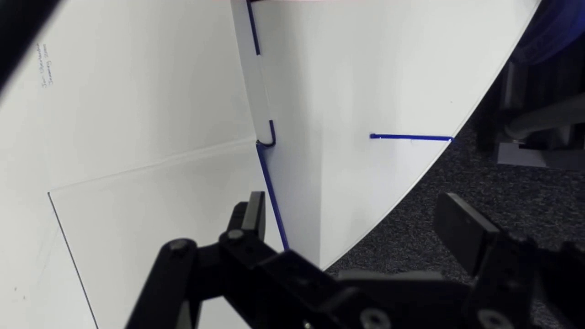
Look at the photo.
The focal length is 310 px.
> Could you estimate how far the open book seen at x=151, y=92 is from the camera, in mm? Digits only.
287
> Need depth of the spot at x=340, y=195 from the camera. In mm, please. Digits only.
259
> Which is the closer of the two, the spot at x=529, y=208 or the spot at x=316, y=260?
spot at x=316, y=260
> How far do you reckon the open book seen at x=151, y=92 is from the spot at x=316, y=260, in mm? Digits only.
212
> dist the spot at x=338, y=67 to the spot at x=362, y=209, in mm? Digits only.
117
